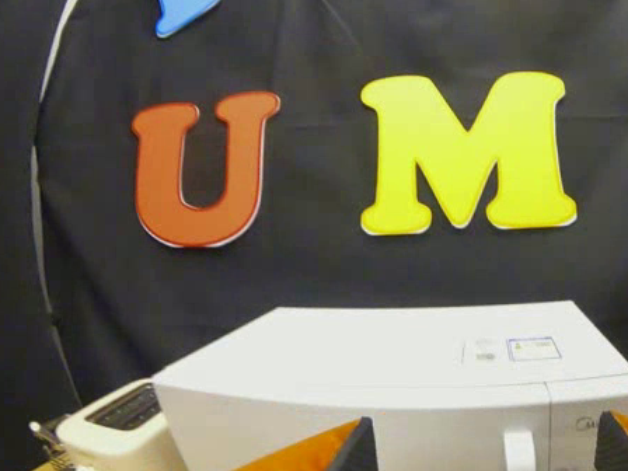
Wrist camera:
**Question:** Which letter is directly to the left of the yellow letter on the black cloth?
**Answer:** The red-orange letter U is to the left of the yellow letter.

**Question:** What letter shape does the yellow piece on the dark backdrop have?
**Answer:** It is shaped like a capital M.

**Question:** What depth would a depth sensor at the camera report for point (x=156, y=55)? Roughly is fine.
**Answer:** 0.81 m

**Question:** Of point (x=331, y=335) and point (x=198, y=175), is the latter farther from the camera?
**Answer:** yep

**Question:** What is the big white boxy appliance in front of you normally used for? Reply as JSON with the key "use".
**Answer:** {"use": "heating food"}

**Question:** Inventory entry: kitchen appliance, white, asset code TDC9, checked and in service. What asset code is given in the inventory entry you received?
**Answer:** The asset code is TDC9.

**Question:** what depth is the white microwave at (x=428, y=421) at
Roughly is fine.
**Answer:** 0.27 m

